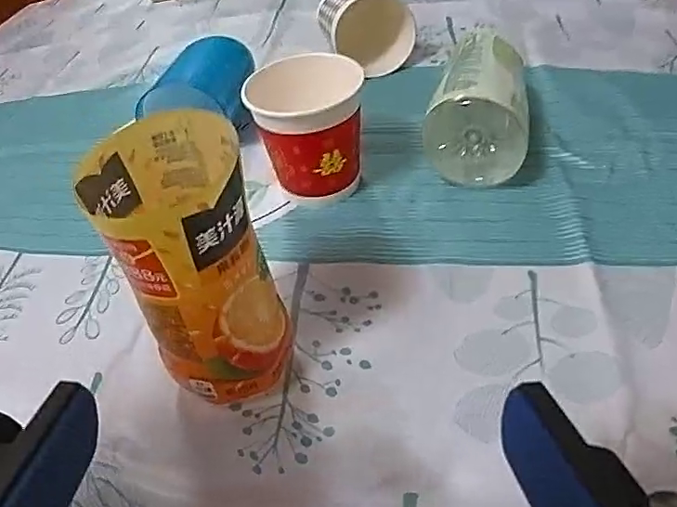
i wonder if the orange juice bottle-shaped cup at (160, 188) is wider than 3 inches no
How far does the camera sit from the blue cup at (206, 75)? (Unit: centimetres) Relative to the camera, the blue cup at (206, 75) sits at a depth of 38.5 centimetres.
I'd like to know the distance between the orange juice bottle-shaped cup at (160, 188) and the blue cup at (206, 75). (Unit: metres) distance from the orange juice bottle-shaped cup at (160, 188) to the blue cup at (206, 75) is roughly 0.180 metres
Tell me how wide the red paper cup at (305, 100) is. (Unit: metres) The true width of the red paper cup at (305, 100) is 0.058 metres.
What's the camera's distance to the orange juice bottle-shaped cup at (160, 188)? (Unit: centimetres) The camera sees the orange juice bottle-shaped cup at (160, 188) at a depth of 23.0 centimetres.
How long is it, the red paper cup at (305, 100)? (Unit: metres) Based on the photo, the length of the red paper cup at (305, 100) is estimated at 0.089 metres.
